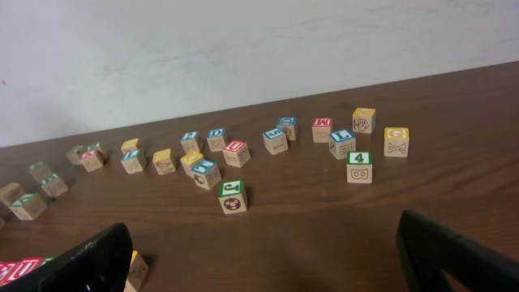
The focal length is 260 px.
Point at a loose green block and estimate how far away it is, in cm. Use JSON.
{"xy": [232, 196], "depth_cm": 32.6}
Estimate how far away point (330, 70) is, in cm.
57.9
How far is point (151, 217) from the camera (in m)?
0.366
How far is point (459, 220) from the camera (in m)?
0.265
